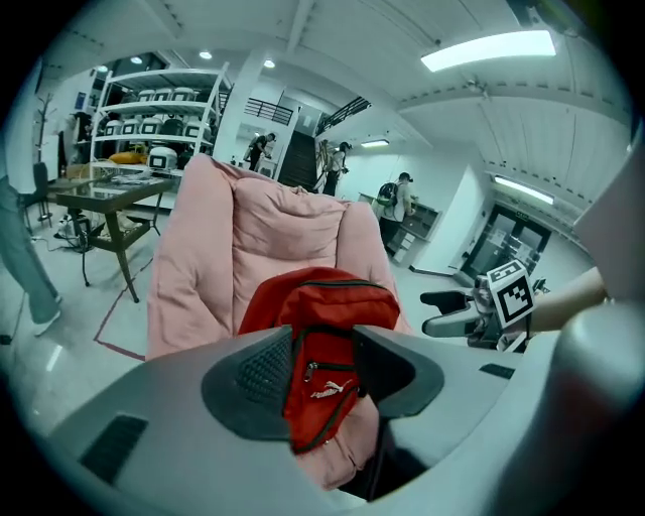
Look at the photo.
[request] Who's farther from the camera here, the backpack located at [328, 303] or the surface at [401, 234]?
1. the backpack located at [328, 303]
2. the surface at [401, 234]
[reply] 2
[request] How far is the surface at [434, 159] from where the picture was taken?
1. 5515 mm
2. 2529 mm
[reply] 2
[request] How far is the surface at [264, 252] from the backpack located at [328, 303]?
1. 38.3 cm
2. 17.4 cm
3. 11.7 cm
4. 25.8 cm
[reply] 4
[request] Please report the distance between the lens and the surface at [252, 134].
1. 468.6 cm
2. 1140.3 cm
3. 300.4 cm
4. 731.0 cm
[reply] 1
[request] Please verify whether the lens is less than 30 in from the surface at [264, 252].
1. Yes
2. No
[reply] 1
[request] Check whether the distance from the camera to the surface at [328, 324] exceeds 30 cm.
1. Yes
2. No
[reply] 2
